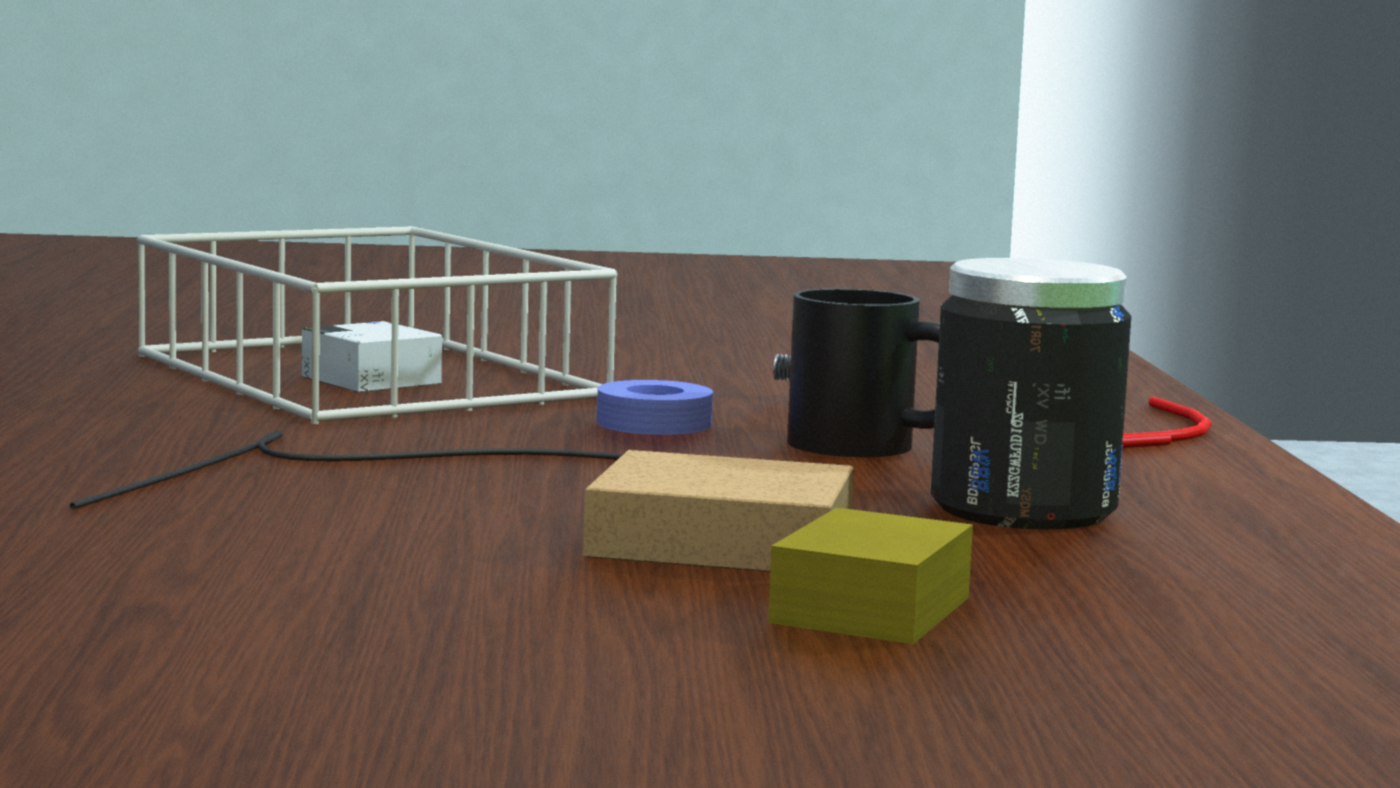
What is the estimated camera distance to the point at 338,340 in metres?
1.31

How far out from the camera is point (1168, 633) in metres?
0.85

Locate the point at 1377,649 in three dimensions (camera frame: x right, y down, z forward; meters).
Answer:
(0.255, 0.096, 0.838)

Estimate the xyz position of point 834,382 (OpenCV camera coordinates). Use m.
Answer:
(0.070, -0.006, 1.157)

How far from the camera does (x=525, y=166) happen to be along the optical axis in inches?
204.82

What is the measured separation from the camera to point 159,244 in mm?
1353

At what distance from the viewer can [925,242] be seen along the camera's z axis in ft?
20.65

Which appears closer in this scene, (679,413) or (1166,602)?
(1166,602)

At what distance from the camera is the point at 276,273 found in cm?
122.3

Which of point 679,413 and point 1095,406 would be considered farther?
point 679,413

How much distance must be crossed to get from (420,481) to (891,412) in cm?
25.5

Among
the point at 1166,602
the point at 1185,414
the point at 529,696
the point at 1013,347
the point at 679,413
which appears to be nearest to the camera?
the point at 529,696

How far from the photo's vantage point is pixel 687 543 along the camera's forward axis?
923 millimetres

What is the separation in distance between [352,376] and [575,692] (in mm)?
582

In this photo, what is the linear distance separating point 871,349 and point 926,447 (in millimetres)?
74

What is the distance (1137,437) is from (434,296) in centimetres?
68.0

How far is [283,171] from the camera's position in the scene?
4.73m
